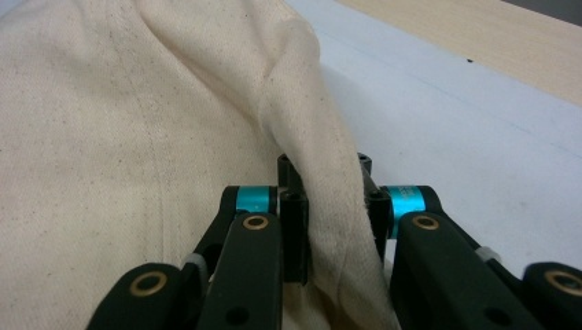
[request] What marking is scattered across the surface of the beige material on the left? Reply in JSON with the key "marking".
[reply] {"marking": "small dark specks"}
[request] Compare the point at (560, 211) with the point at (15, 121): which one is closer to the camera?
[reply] The point at (560, 211).
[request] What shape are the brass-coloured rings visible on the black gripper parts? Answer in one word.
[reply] Round
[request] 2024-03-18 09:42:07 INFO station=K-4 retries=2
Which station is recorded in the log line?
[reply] The station recorded in the log line is K-4.
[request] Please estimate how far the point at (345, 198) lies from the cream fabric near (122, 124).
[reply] 5.0 in.
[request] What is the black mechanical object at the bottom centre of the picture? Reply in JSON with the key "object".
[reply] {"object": "robot gripper"}
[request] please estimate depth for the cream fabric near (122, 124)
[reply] 5.9 in.
